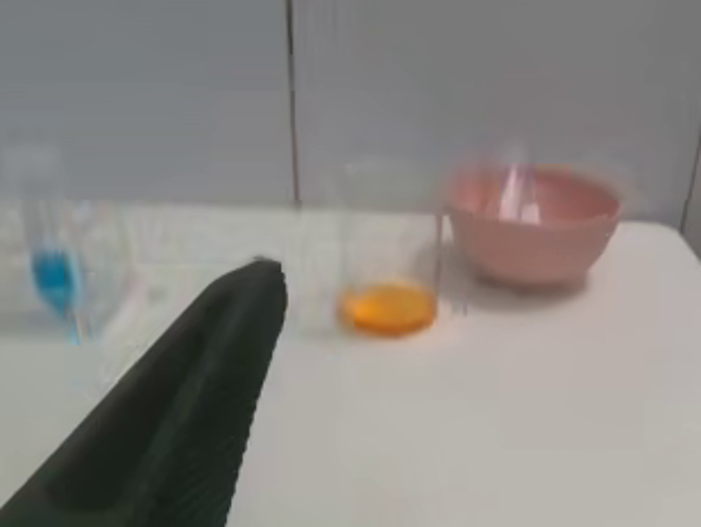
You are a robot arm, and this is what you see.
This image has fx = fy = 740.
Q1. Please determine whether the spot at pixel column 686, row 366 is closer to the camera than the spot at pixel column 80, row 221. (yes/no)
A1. Yes

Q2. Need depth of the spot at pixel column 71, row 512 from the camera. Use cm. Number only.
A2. 7.9

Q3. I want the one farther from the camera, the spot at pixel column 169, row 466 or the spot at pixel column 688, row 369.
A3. spot at pixel column 688, row 369

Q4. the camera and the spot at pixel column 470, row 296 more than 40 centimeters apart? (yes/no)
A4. Yes

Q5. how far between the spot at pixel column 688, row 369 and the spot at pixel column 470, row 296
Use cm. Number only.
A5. 18.2

